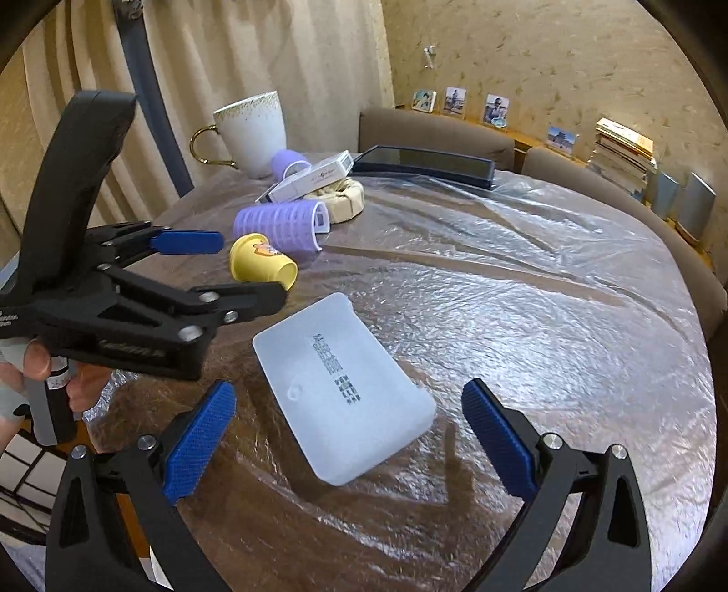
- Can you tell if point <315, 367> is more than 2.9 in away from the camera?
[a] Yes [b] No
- [a]
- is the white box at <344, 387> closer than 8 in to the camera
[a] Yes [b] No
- [a]
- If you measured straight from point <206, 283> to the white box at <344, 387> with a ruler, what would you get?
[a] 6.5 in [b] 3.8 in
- [a]
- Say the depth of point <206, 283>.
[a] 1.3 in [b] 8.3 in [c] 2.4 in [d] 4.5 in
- [b]
